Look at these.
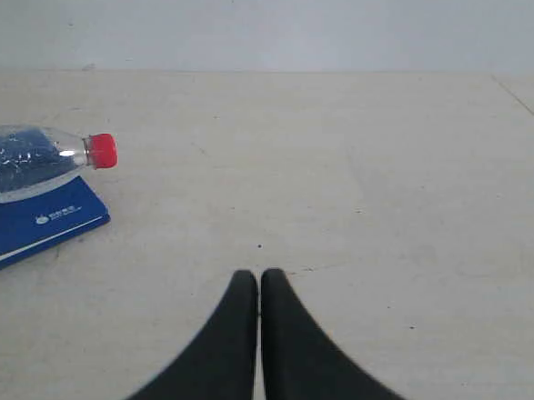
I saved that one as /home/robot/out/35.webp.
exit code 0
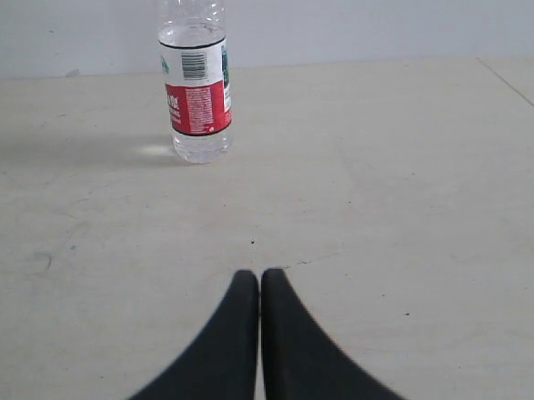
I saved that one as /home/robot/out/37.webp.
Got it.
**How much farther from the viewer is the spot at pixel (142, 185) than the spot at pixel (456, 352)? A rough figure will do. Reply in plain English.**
In this image, the spot at pixel (142, 185) is behind the spot at pixel (456, 352) by roughly 147 millimetres.

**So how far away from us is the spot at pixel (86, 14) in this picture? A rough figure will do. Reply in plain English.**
Judging by eye, the spot at pixel (86, 14) is 596 millimetres from the camera.

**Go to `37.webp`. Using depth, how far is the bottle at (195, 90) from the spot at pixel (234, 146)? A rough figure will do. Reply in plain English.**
Between the bottle at (195, 90) and the spot at pixel (234, 146), the distance is 85 millimetres.

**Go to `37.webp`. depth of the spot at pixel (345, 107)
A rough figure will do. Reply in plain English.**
From where the picture was taken, the spot at pixel (345, 107) is about 560 millimetres away.

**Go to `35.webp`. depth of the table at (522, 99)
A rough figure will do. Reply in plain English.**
The z-distance from the camera to the table at (522, 99) is 611 millimetres.

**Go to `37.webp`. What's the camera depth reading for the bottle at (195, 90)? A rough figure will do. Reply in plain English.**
The distance from the camera to the bottle at (195, 90) is 433 millimetres.

